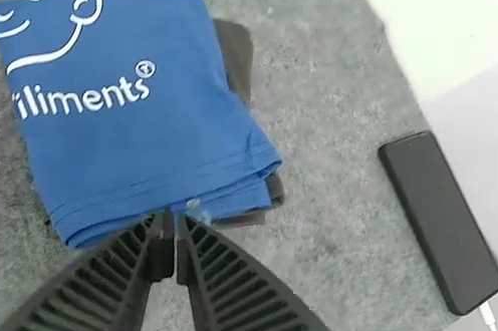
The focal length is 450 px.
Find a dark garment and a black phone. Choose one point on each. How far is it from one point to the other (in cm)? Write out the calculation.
Dark garment: pixel (237, 50), depth ≈ 34.6 cm
Black phone: pixel (442, 221), depth ≈ 42.5 cm
Difference across the image ≈ 24.3 cm
Depth difference = 42.5 - 34.6 = 7.9 cm
Straight-line distance = sqrt(difference across the image^2 + depth difference^2) = sqrt(24.3^2 + 7.9^2) = 25.6 cm
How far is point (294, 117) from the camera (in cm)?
39.8
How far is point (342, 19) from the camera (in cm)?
47.8
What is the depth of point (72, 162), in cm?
25.1
